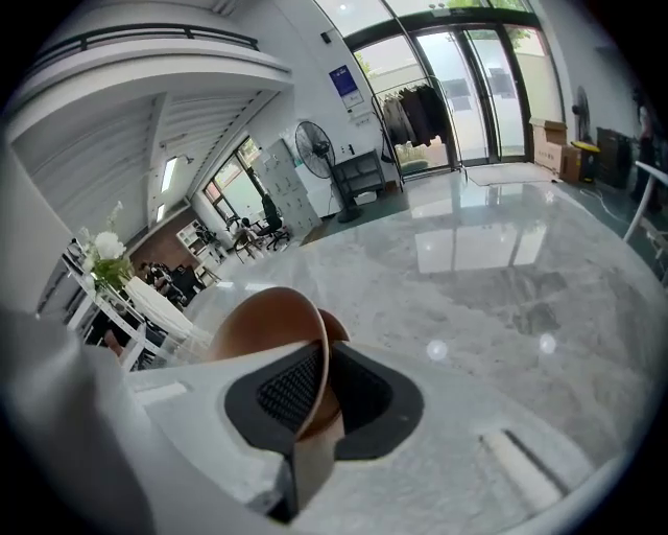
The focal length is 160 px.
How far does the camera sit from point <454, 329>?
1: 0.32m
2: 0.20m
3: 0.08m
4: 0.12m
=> 4
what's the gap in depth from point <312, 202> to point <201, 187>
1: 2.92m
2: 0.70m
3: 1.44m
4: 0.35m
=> 3
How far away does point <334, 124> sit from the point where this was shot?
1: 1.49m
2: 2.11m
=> 2
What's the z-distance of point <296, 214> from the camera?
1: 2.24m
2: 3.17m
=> 2
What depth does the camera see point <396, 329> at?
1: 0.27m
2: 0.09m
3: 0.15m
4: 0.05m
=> 3
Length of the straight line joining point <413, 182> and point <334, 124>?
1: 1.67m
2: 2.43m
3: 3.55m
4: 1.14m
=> 1
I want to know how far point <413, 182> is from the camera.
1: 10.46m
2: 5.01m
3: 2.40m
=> 3
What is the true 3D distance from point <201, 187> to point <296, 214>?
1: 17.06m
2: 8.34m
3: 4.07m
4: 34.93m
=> 3
